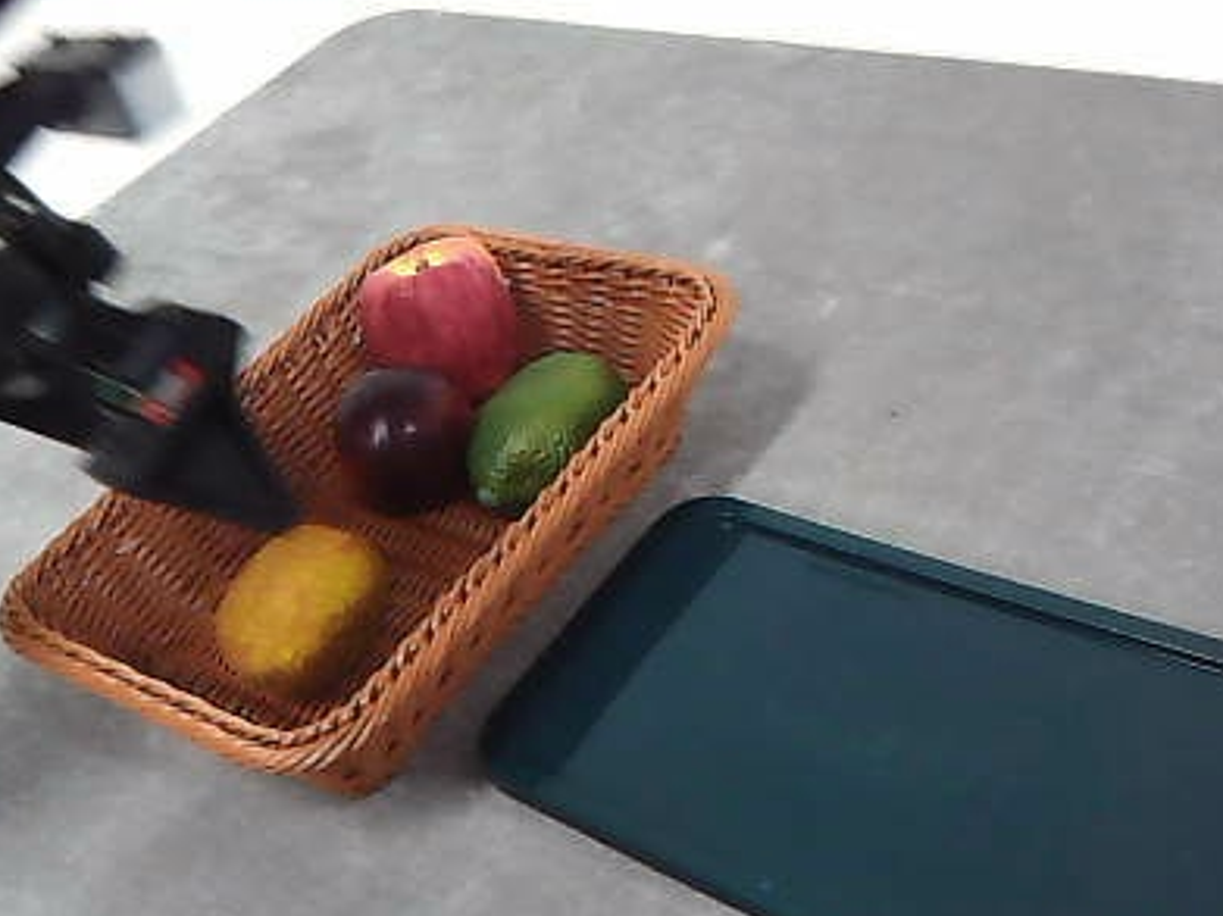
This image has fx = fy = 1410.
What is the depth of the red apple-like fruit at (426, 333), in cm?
61.9
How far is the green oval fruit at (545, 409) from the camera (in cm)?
58.3
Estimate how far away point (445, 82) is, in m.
0.929
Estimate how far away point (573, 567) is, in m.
0.588
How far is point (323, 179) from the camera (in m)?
0.874
